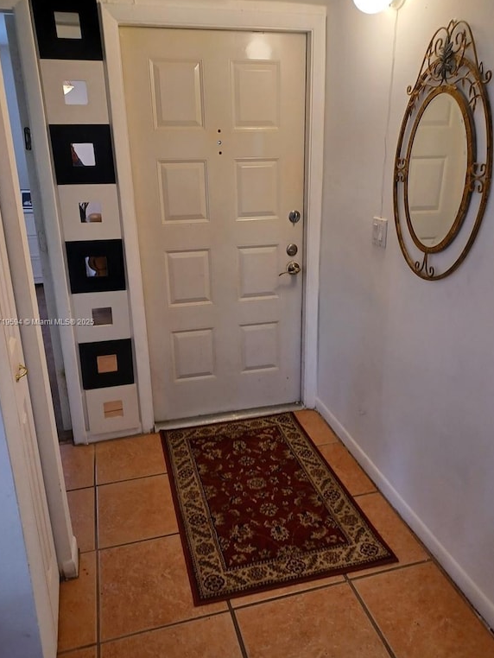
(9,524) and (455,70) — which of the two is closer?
(9,524)

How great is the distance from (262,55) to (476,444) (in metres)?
1.98

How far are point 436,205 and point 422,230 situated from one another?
0.38ft

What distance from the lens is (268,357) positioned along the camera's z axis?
2.90 metres

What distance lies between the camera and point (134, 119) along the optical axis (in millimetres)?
2346

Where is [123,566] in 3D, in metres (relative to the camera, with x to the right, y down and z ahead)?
(-0.46, 0.88, 1.89)

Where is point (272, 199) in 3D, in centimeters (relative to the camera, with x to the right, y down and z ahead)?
(13, -68, 262)

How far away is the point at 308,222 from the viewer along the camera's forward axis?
8.71 feet

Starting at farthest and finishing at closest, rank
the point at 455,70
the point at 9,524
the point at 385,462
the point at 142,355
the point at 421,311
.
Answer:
the point at 142,355
the point at 385,462
the point at 421,311
the point at 455,70
the point at 9,524

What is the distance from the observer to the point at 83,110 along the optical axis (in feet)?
7.26

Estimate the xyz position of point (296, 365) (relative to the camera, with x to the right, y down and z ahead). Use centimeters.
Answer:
(29, 22, 297)

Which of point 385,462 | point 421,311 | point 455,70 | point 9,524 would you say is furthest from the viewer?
point 385,462

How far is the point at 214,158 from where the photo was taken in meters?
2.49

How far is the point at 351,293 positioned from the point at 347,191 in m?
0.48

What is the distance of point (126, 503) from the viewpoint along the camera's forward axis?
2.24 meters

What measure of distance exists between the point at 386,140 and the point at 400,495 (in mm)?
1460

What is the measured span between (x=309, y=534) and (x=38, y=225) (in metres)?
1.81

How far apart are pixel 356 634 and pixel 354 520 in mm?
534

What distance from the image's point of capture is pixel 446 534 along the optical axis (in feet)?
5.95

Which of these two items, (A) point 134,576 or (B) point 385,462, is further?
(B) point 385,462

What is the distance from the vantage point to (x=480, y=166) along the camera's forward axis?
1449 millimetres

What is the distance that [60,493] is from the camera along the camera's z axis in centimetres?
174

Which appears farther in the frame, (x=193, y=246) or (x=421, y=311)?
(x=193, y=246)
